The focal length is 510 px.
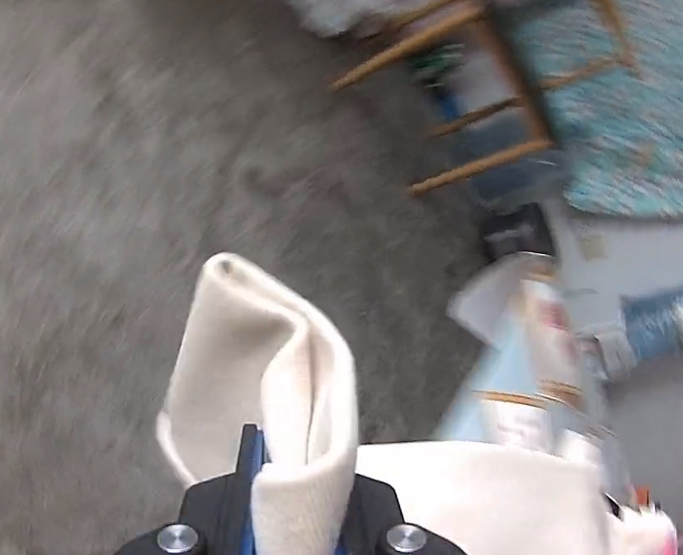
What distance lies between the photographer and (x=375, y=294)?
1135 millimetres

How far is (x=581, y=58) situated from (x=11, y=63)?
170.1 cm

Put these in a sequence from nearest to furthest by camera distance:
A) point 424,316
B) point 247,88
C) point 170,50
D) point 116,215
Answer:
1. point 116,215
2. point 170,50
3. point 247,88
4. point 424,316

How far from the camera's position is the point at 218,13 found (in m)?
0.972

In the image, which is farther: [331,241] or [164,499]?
[331,241]

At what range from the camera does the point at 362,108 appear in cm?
133.0

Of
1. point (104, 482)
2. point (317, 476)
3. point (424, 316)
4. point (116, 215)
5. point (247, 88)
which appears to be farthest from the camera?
point (424, 316)

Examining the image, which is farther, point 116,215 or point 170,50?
point 170,50

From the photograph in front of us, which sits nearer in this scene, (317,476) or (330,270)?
(317,476)

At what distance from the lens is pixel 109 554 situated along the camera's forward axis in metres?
0.510

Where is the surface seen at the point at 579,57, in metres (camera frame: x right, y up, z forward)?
(0.856, 0.784, 1.536)

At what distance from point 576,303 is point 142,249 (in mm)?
1798

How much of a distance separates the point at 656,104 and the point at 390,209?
1.117m

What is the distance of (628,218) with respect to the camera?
5.642ft

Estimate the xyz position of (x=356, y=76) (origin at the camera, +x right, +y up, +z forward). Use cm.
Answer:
(4.9, 51.7, 123.3)

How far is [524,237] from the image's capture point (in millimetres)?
1609

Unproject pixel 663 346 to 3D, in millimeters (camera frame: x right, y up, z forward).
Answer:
(1225, -229, 1622)

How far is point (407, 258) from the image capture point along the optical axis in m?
1.294

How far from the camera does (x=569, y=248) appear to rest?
1.895 m

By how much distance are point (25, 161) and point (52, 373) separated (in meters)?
0.292

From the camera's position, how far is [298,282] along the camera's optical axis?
3.068 feet

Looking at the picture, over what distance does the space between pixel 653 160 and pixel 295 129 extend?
1.354 meters

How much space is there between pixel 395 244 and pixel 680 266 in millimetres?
1283
